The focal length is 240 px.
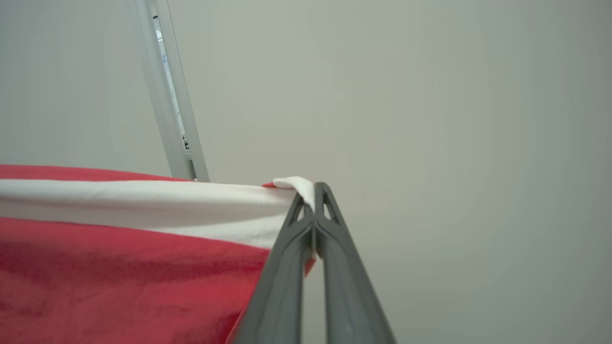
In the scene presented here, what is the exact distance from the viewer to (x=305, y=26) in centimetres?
44.7

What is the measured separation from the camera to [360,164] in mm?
478

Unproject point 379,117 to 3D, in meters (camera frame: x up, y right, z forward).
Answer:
(0.106, 0.146, 0.462)

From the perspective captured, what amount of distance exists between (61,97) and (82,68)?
89 mm

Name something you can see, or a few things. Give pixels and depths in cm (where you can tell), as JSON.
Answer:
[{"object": "broad white band", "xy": [143, 203]}, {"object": "pale wall", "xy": [430, 120], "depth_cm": 45.4}]

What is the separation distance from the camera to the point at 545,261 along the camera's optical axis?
0.482 m

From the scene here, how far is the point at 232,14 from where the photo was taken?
0.454m

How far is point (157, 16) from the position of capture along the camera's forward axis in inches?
18.34

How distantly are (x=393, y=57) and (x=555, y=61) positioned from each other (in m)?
0.309

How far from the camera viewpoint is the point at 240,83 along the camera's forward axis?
1.556ft

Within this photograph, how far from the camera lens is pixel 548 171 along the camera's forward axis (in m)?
0.451

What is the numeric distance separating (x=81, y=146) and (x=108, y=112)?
0.112 metres

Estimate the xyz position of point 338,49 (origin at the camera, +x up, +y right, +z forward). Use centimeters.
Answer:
(23.2, 6.3, 44.9)

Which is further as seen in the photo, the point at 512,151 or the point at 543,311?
the point at 543,311

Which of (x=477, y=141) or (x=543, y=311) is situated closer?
(x=477, y=141)

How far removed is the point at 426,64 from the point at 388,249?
37.7cm

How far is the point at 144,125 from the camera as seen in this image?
50.2cm
